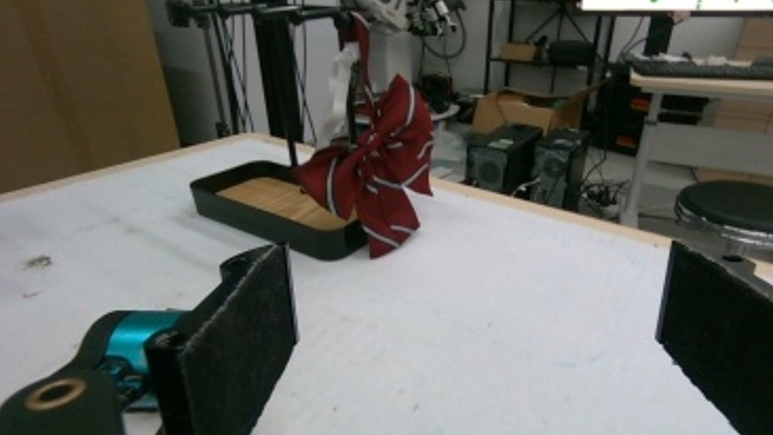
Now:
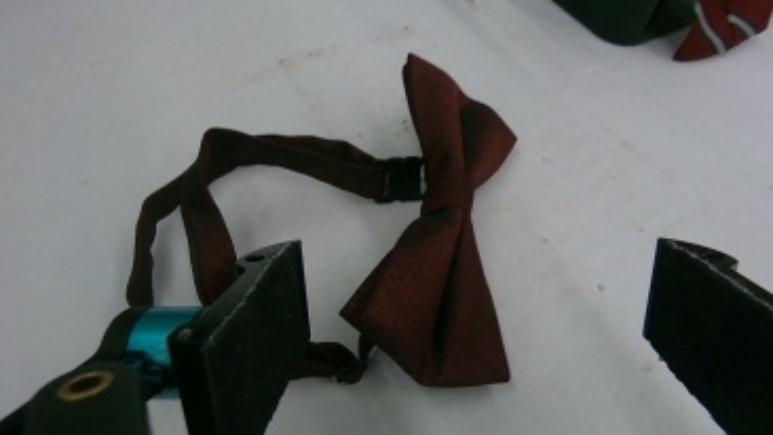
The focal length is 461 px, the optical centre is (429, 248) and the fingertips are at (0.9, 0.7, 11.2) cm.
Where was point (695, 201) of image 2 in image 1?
[392, 335]
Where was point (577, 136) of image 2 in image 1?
[310, 323]
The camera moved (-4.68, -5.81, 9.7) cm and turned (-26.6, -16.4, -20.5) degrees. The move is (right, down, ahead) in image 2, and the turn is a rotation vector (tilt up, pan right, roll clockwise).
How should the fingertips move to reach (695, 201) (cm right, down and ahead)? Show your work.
In image 1: (392, 335)
Lens distortion: small
Without the rotation = (392, 335) rotated by (26.6, 16.4, 20.5) degrees = (536, 125)
Parallax in x = 536 − 695 = -159 px
Pixels from centre = 536 − 429 = 107 px
Depth = (focal length × move right − pixels from centre × move ahead) ÷ parallax = (461 × (-4.68) − 107 × 9.7) ÷ (-159) = (-2157.48 − 1037.9) ÷ (-159) = -3195.38 ÷ (-159) = 20.1 cm
Right of the camera = (x − centre x) × depth ÷ focal length = (695 − 429) × 20.1 ÷ 461 = 11.6 cm
Down from the camera = (y − centre y) × depth ÷ focal length = (201 − 248) × 20.1 ÷ 461 = -2.0 cm
Offset = (right, down, depth) − fingertips = (11.6, -2.0, 20.1) − (0.9, 0.7, 11.2) = (10.7, -2.7, 8.9) cm
Would the fingertips close on that exact spot? no
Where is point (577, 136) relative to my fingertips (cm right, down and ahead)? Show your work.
In image 1: (310, 323)
Lens distortion: small
Without the rotation = (310, 323) rotated by (26.6, 16.4, 20.5) degrees = (462, 84)
Parallax in x = 462 − 577 = -115 px
Pixels from centre = 462 − 429 = 33 px
Depth = (focal length × move right − pixels from centre × move ahead) ÷ parallax = (461 × (-4.68) − 33 × 9.7) ÷ (-115) = (-2157.48 − 320.1) ÷ (-115) = -2477.58 ÷ (-115) = 21.5 cm
Right of the camera = (x − centre x) × depth ÷ focal length = (577 − 429) × 21.5 ÷ 461 = 6.9 cm
Down from the camera = (y − centre y) × depth ÷ focal length = (136 − 248) × 21.5 ÷ 461 = -5.2 cm
Offset = (right, down, depth) − fingertips = (6.9, -5.2, 21.5) − (0.9, 0.7, 11.2) = (6.0, -5.9, 10.3) cm
Would the fingertips close on that exact spot? no
